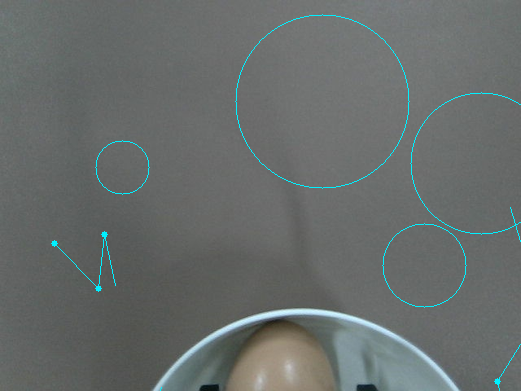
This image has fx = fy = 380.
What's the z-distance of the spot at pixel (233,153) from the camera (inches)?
7.2 inches from the camera.

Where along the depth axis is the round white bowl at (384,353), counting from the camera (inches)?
That's 6.1 inches.

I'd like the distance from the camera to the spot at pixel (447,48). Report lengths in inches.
Its depth is about 7.3 inches.

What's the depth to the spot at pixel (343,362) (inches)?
The spot at pixel (343,362) sits about 6.5 inches away.

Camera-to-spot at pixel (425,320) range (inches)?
It's roughly 6.8 inches from the lens.

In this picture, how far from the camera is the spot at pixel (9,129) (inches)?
Somewhere near 7.3 inches.

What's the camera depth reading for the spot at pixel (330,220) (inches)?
Roughly 7.0 inches from the viewpoint.

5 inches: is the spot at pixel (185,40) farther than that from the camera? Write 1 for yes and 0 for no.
1

